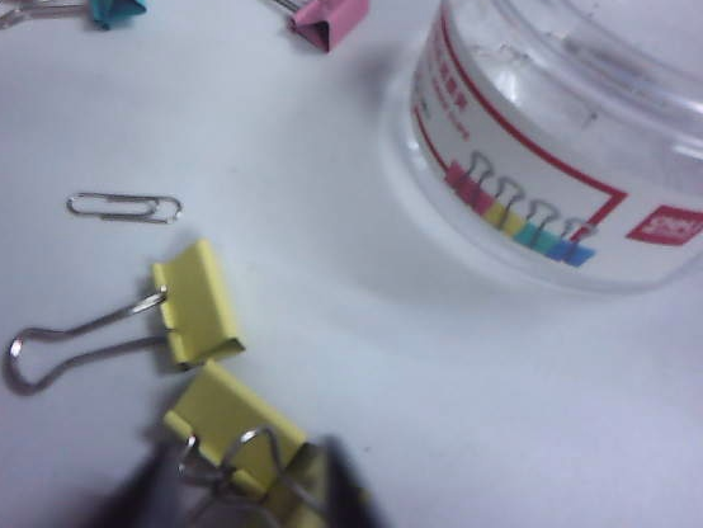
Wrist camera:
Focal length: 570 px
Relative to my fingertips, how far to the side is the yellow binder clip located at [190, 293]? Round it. 0.02 metres left
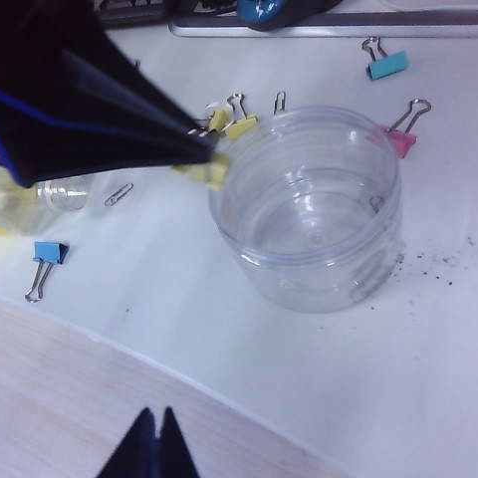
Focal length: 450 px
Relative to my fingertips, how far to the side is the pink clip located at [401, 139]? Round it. 0.13 metres right
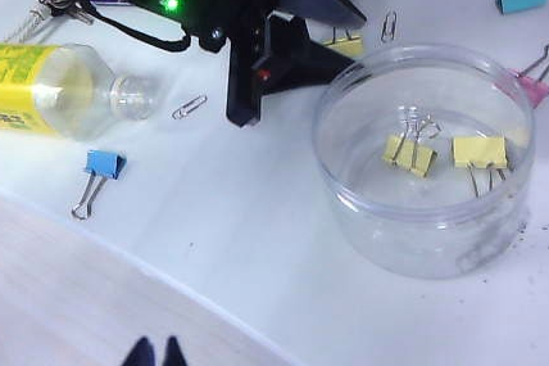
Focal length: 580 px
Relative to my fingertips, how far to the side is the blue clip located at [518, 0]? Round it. 0.19 metres right
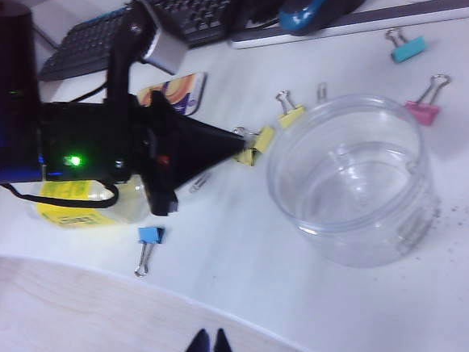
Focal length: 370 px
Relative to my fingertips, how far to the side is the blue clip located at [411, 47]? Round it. 0.14 metres right
